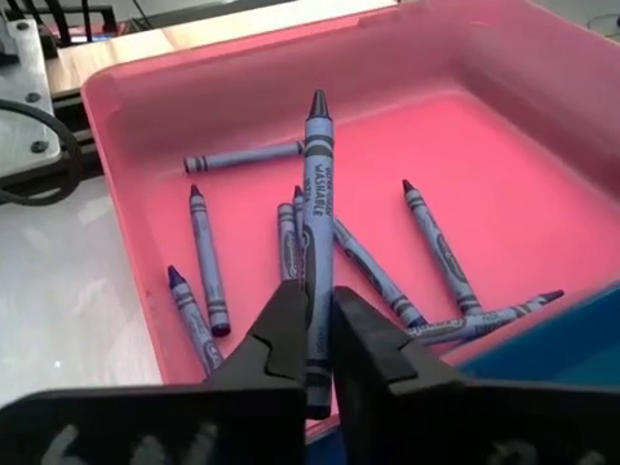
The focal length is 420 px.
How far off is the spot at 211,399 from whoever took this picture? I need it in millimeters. 34
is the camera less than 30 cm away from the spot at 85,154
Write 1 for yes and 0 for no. 1
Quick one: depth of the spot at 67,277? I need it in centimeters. 19.5
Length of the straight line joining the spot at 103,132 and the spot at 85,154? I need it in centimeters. 5.1
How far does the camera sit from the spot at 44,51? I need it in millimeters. 315
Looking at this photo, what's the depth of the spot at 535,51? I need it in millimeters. 261
